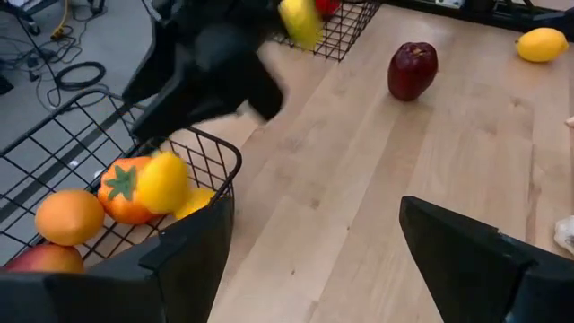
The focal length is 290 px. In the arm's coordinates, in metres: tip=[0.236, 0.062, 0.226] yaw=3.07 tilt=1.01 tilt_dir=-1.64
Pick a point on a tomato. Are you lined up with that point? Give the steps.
Tomato: pixel (121, 187)
Going straight down, the gripper lands: below the picture
Gap right in the picture ~ -0.199 m
Gap up in the picture ~ 0.125 m
Picture right, in the arm's axes = (cos(yaw), sin(yaw)) = (cos(3.07), sin(3.07)) = (-0.997, 0.072)
Picture up, in the arm's axes = (-sin(yaw), cos(yaw)) = (-0.072, -0.997)
Move = gap right * picture right + gap up * picture up = -0.199 * (-0.997, 0.072) + 0.125 * (-0.072, -0.997) = (0.189, -0.139) m
New position = tip + move = (0.236, 0.062) + (0.189, -0.139) = (0.425, -0.077) m
Distance to move = sqrt(0.189**2 + (-0.139)**2) = 0.235 m
Lined up (within 0.02 m)? 0.235 >= 0.02, so no
